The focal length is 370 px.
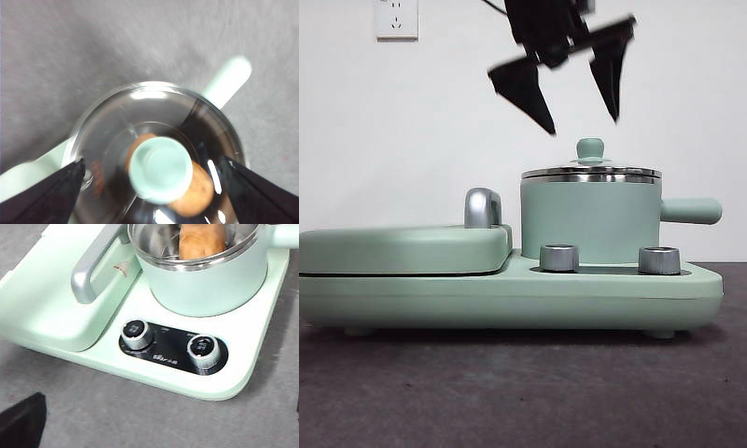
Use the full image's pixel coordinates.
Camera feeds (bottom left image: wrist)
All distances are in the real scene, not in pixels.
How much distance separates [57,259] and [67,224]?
7.7cm

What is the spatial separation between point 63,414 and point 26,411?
0.382m

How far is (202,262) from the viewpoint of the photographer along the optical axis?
371 millimetres

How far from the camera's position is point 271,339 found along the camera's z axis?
1.510 ft

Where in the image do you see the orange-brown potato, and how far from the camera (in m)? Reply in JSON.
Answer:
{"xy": [200, 237], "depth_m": 0.401}

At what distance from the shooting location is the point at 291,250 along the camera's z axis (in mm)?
535

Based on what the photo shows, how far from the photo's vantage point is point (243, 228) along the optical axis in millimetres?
426

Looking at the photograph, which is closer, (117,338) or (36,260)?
(117,338)

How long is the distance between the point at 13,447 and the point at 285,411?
356mm

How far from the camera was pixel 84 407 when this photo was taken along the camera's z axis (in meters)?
0.477

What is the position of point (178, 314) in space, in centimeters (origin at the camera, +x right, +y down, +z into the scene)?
(3.5, -2.6, 45.1)

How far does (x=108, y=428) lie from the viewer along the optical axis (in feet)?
1.480

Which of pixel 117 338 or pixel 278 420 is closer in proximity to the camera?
pixel 278 420

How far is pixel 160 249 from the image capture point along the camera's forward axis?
0.460 metres

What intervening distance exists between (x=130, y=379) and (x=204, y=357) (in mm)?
101

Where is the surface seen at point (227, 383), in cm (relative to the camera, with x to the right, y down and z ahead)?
(8.0, 4.8, 38.2)

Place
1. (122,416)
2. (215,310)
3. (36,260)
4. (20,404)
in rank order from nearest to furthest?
(20,404)
(215,310)
(122,416)
(36,260)

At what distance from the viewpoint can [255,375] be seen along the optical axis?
17.26 inches
